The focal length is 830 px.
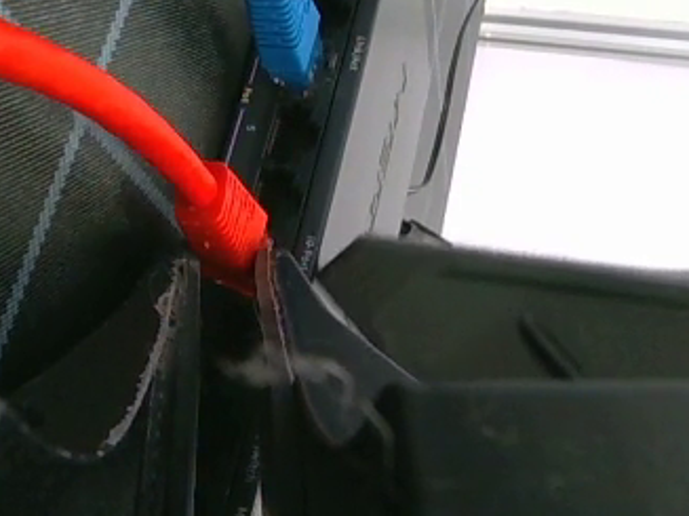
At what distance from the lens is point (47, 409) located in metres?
0.077

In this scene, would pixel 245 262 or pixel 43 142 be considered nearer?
pixel 43 142

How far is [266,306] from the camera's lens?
115 mm

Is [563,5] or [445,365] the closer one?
[445,365]

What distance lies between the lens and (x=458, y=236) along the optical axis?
2.422 feet

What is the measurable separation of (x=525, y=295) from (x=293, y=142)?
54 mm

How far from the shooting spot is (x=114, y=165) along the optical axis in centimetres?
12.7

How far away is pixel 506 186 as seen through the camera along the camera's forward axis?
749 millimetres

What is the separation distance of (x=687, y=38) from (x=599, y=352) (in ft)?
2.231

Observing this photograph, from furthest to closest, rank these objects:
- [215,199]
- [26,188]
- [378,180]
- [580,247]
1. [580,247]
2. [378,180]
3. [215,199]
4. [26,188]

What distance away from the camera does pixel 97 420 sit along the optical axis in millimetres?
74

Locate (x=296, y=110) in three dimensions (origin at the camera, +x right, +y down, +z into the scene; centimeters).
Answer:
(-1.0, -3.0, 16.9)

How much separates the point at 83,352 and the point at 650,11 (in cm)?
73.5

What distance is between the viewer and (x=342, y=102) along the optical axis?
0.168 metres

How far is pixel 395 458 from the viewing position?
0.136ft

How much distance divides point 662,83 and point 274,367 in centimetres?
74.4

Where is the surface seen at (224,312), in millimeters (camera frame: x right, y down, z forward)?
(-22, 10, 152)

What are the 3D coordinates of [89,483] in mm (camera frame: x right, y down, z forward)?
(-14, 12, 45)

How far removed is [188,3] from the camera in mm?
142

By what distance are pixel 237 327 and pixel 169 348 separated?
5.3 centimetres

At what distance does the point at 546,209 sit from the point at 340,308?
61.7 centimetres

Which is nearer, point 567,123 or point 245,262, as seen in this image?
point 245,262

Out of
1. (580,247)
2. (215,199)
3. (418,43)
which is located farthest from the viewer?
(580,247)
